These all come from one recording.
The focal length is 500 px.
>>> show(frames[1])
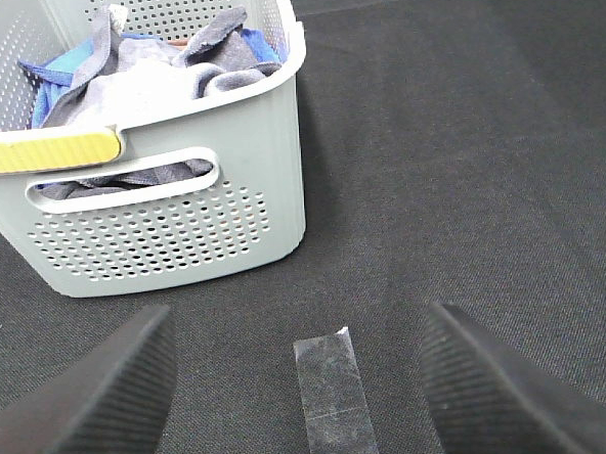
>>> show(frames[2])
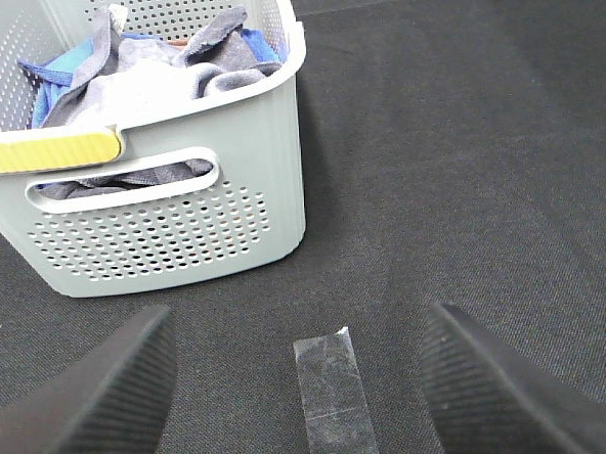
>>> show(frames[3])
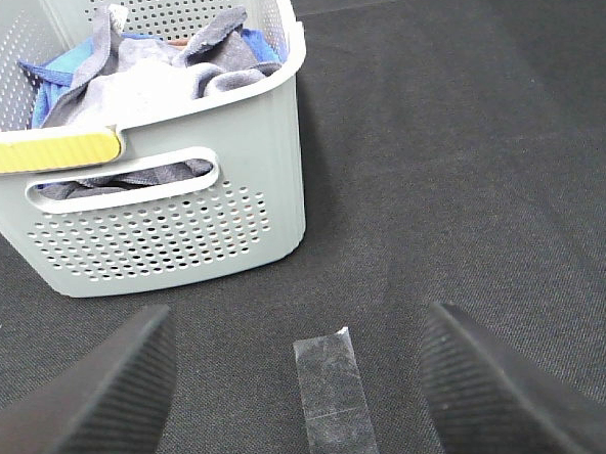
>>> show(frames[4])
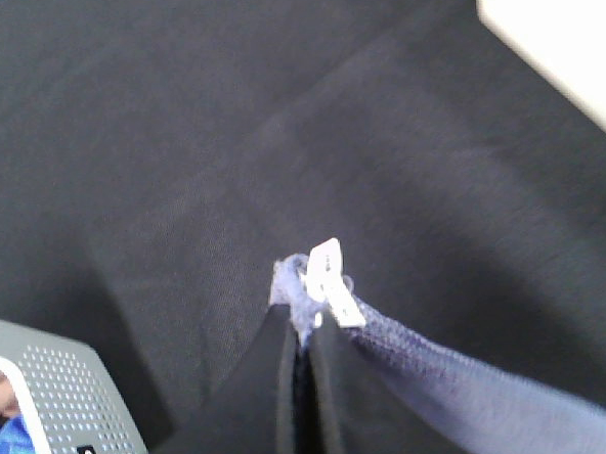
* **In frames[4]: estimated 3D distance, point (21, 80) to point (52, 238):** 23.1 cm
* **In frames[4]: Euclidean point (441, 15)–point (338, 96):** 12.9 cm
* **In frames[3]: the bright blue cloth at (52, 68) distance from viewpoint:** 50.1 cm
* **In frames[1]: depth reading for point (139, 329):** 10.1 cm
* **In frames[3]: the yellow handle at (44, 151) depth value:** 28.0 cm
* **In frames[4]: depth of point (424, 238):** 43.6 cm
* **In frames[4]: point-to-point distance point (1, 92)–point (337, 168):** 45.2 cm
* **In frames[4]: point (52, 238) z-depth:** 53.6 cm
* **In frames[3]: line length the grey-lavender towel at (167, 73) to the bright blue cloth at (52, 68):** 15.3 cm
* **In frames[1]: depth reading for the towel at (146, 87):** 42.2 cm
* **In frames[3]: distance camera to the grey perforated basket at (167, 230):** 36.5 cm
